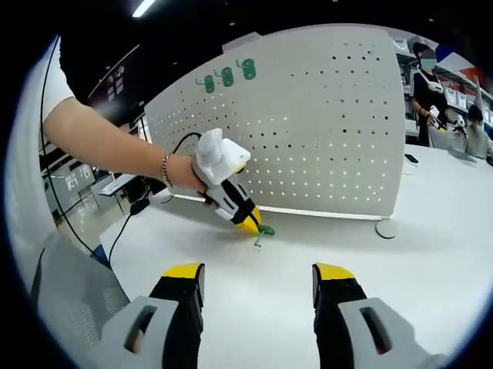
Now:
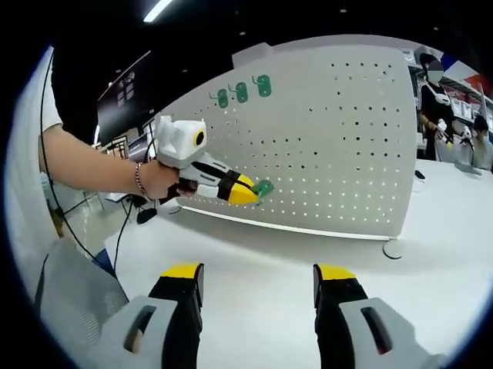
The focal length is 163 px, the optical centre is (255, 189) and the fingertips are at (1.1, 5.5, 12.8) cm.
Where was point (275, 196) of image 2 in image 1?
[263, 177]
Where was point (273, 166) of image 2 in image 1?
[260, 147]
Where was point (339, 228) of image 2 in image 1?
[329, 208]
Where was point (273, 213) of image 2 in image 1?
[262, 194]
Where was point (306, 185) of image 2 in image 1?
[294, 164]
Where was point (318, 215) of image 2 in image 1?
[307, 195]
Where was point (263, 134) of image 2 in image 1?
[250, 116]
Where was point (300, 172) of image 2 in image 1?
[287, 151]
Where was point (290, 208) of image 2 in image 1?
[279, 189]
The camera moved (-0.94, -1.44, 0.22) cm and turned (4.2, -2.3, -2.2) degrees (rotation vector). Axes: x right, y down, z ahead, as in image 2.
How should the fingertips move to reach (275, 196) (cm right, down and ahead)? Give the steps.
In image 1: (263, 177)
Lens distortion: small
Corrected for the turn = (263, 177) rotated by (-4.2, 2.3, 2.2) degrees = (270, 189)
Disparity in y = 189 - 196 = -7 px, too small to triangulate
Depth by eye ~ 35.3 cm
Right of the camera = (x - centre x) * depth / focal length = (275 - 255) * 35.3 / 163 = 4.3 cm
Down from the camera = (y - centre y) * depth / focal length = (196 - 189) * 35.3 / 163 = 1.5 cm
Offset = (right, down, depth) - fingertips = (4.3, 1.5, 35.3) - (1.1, 5.5, 12.8) = (3.2, -4.0, 22.5) cm
Between the fingers? no
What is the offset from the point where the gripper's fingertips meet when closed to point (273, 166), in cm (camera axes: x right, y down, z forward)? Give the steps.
In image 1: (260, 147)
Lens distortion: small
Corrected for the turn = (260, 147) rotated by (-4.2, 2.3, 2.2) degrees = (268, 160)
Disparity in y = 160 - 166 = -6 px, too small to triangulate
Depth by eye ~ 32.5 cm
Right of the camera ~ 3.8 cm
Down from the camera ~ -4.6 cm
Offset = (right, down, depth) - fingertips = (3.8, -4.6, 32.5) - (1.1, 5.5, 12.8) = (2.7, -10.1, 19.7) cm
Between the fingers? no
